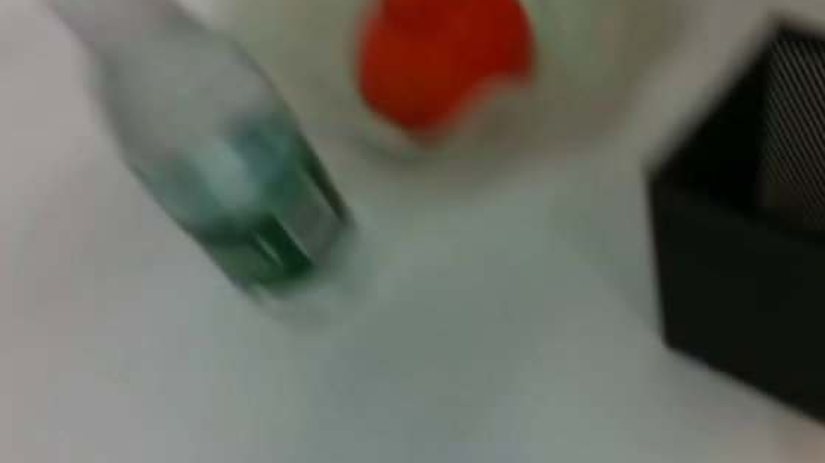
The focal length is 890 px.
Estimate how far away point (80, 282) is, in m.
0.44
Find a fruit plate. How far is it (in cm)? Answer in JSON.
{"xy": [622, 61], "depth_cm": 42.2}
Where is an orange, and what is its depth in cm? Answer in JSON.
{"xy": [439, 52], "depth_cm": 37.4}
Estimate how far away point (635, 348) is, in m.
0.35
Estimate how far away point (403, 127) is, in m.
0.40
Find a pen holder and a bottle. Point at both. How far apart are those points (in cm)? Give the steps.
Pen holder: pixel (791, 266), depth: about 24.5 cm
Bottle: pixel (222, 165), depth: about 31.3 cm
Difference across the image: about 18.0 cm
Depth difference = 31.3 - 24.5 = 6.8 cm
Total distance = sqrt(difference across the image^2 + depth difference^2) = sqrt(18.0^2 + 6.8^2) = 19.2 cm
